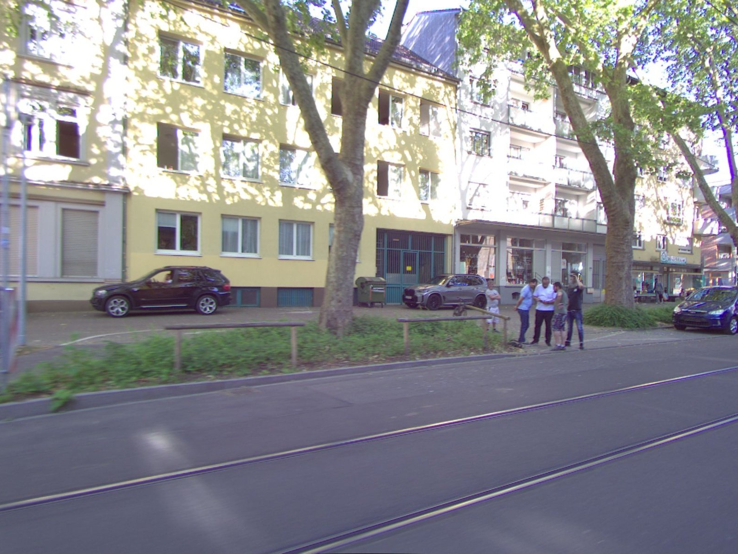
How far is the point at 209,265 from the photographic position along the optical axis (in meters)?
19.7

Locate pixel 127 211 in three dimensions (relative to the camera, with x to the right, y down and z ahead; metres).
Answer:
(-9.70, -2.50, 18.21)

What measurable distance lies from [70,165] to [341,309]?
43.6 feet

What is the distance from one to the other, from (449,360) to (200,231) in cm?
1406

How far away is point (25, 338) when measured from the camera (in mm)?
10277

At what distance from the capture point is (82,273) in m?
17.6

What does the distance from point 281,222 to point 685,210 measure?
1449 inches

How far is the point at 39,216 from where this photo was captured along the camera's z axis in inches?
660

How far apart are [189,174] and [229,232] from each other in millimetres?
2865

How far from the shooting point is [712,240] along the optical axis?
190 feet

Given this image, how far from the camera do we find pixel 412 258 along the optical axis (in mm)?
25456

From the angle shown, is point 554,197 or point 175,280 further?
point 554,197

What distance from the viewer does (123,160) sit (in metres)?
18.2

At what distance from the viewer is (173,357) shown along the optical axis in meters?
6.83

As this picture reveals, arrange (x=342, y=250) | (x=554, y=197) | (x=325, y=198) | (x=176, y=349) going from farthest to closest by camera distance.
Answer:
(x=554, y=197)
(x=325, y=198)
(x=342, y=250)
(x=176, y=349)

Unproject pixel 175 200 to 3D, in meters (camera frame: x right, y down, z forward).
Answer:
(-8.06, -3.07, 18.95)

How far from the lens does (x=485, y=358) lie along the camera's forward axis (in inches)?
375

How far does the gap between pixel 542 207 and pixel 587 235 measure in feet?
15.6

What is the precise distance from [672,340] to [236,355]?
38.9ft

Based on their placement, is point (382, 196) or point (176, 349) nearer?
point (176, 349)

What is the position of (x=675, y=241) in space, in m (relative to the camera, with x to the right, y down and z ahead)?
(26.46, -2.91, 39.14)

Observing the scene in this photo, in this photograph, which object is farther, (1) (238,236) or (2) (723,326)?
(1) (238,236)

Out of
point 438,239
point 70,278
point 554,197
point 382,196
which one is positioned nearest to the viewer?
point 70,278
